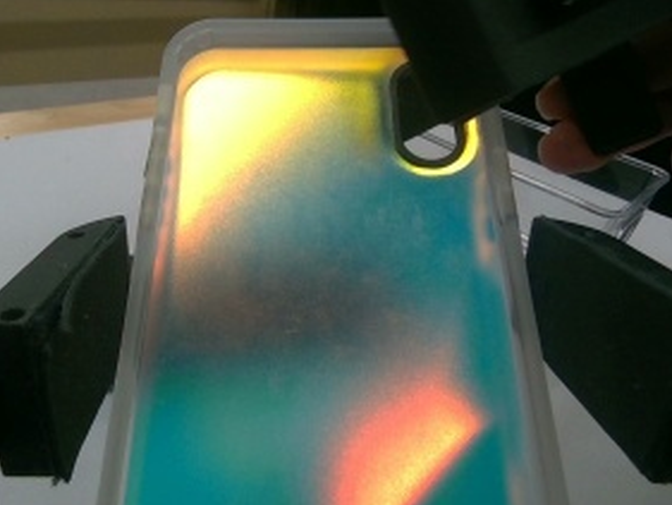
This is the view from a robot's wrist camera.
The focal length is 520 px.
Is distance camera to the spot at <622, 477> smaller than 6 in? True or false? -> false
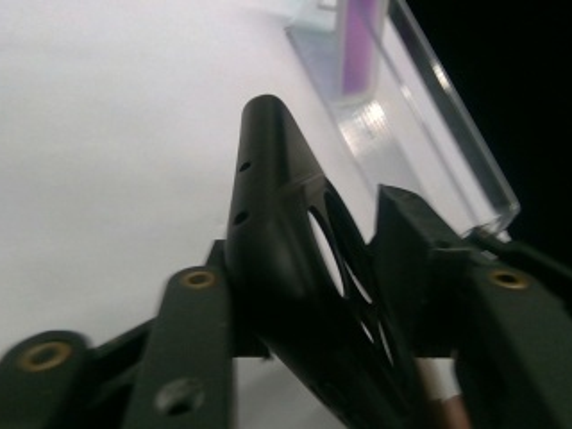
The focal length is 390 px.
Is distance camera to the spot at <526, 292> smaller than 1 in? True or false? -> false
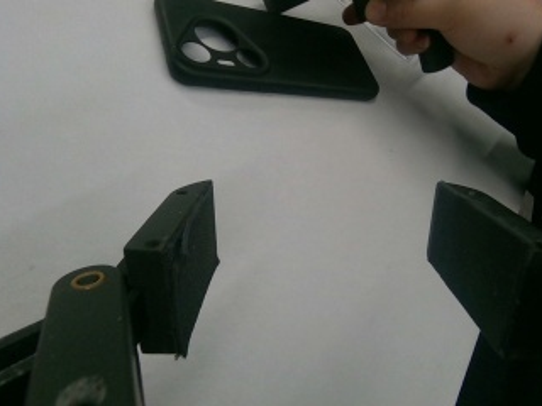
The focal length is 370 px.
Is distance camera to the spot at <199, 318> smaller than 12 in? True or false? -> true
